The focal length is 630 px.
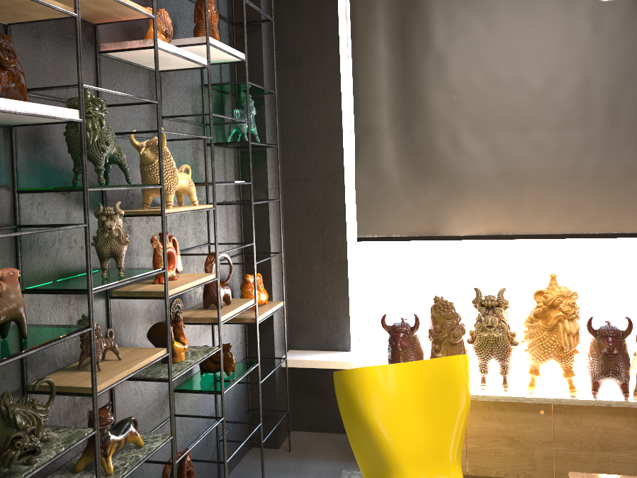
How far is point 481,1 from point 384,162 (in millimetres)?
1181

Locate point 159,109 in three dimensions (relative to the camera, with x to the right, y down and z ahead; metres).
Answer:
(-0.64, -0.52, 2.49)

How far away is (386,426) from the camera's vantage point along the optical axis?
9.16 feet

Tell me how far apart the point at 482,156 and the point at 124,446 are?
2.63 meters

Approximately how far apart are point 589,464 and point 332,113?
99.9 inches

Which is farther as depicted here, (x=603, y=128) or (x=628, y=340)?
(x=628, y=340)

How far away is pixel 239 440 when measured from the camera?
4.00 meters

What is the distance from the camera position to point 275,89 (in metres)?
3.89

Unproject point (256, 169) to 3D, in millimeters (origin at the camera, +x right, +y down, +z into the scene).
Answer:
(-396, -449, 4011)

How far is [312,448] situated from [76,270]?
7.53 feet

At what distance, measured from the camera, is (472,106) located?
12.8 feet

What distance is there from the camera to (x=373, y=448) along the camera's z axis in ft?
9.17

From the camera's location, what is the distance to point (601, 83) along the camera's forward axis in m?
3.71

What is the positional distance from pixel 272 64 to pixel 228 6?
0.47 m

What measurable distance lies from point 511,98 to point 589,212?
849 mm

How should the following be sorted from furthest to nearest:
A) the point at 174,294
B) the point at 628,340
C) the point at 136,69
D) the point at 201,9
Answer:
the point at 628,340 → the point at 201,9 → the point at 136,69 → the point at 174,294

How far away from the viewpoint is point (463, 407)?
9.47 feet

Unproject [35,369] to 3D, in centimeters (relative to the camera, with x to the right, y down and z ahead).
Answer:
(-98, 45, 221)

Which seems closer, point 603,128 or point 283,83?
point 603,128

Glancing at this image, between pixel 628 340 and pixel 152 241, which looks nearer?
pixel 152 241

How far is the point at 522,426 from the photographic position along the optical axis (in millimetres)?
3440

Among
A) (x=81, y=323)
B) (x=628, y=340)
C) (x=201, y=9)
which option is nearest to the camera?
(x=81, y=323)

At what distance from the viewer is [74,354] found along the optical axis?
7.95 feet
